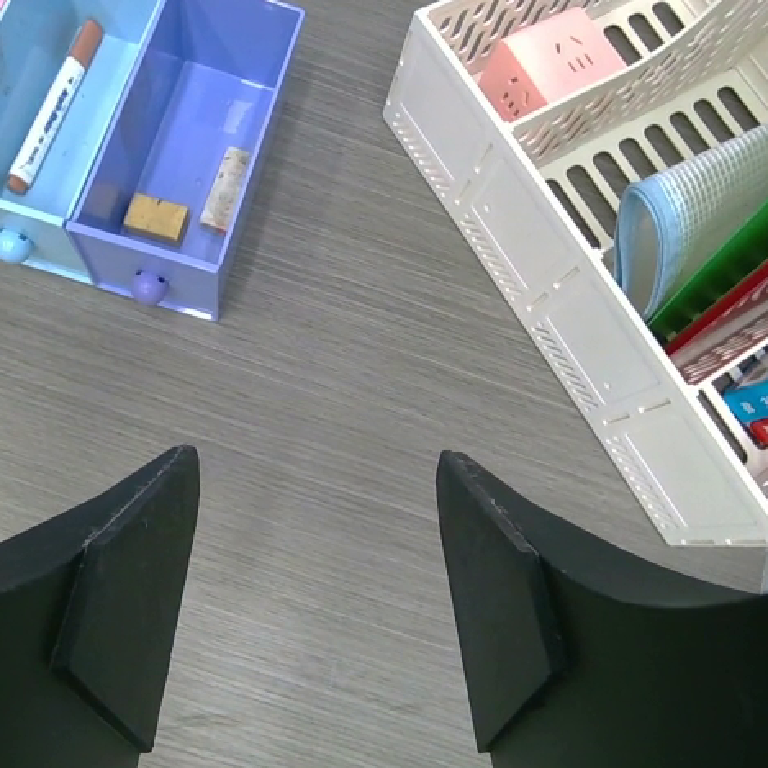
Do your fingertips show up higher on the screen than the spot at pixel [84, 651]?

yes

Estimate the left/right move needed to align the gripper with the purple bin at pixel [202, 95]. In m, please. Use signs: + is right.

-0.078

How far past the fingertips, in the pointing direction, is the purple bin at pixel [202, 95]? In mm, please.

322

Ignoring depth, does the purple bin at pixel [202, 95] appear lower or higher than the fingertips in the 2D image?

higher

